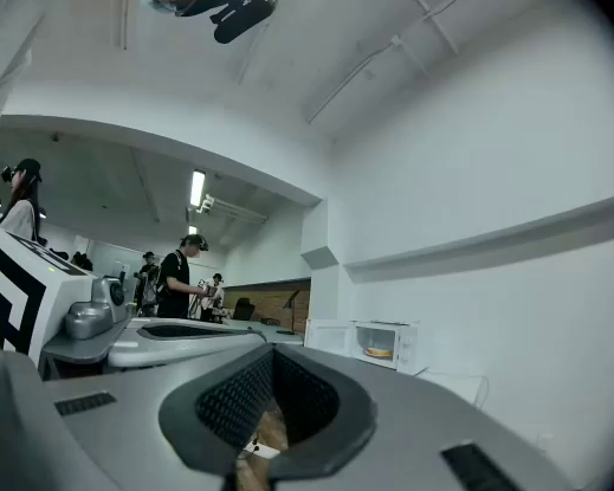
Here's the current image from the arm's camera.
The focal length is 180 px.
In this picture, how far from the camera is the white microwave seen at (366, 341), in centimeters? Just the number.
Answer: 118.8
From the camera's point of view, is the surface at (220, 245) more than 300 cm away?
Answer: yes
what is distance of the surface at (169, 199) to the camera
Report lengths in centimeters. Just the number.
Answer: 393.1
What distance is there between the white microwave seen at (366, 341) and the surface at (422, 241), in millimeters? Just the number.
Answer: 788
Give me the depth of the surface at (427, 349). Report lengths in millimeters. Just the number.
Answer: 862
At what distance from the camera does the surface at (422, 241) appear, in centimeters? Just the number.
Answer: 109.8
